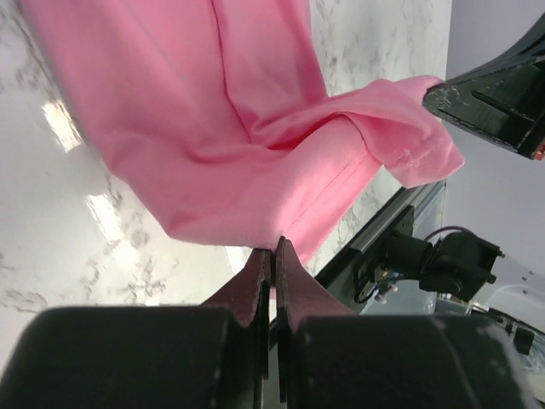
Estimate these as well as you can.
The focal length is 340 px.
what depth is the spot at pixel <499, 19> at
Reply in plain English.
The spot at pixel <499, 19> sits about 544 mm away.
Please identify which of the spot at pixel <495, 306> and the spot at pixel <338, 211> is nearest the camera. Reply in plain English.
That would be the spot at pixel <338, 211>.
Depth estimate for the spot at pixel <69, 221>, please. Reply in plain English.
The spot at pixel <69, 221> sits about 182 mm away.
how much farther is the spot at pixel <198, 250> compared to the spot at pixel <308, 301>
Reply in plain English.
Estimated 175 mm.
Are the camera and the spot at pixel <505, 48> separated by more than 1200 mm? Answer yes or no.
no
